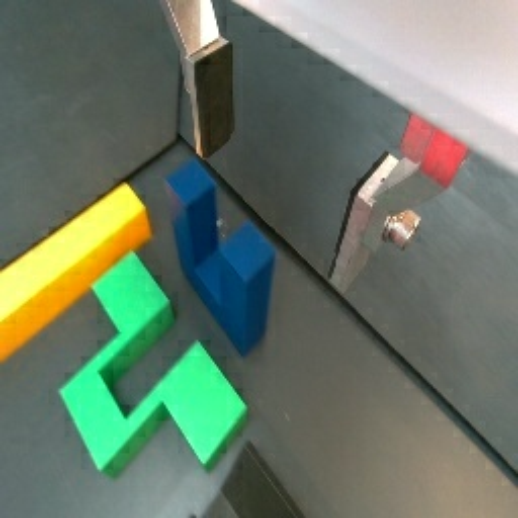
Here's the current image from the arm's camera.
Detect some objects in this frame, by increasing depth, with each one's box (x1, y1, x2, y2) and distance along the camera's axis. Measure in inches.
blue block: [166, 160, 275, 356]; 9.2 in
green block: [61, 253, 247, 476]; 9.9 in
yellow block: [0, 184, 152, 362]; 11.2 in

